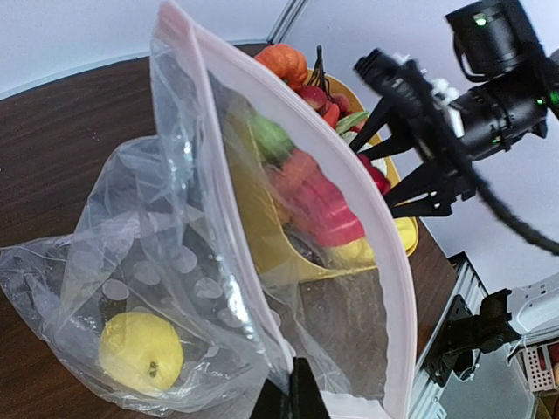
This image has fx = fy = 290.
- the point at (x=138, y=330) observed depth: 21.3 cm.
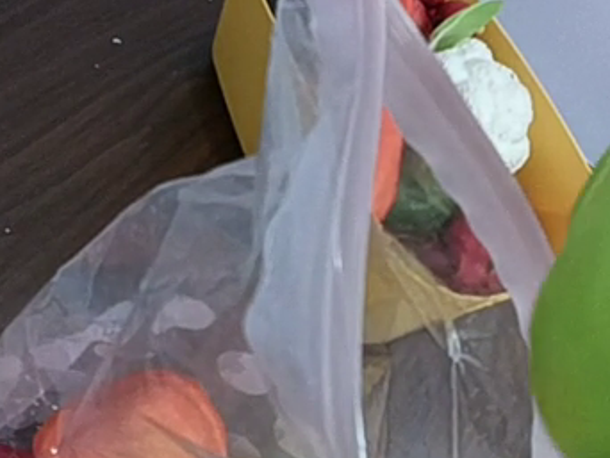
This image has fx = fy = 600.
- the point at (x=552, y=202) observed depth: 42.5 cm.
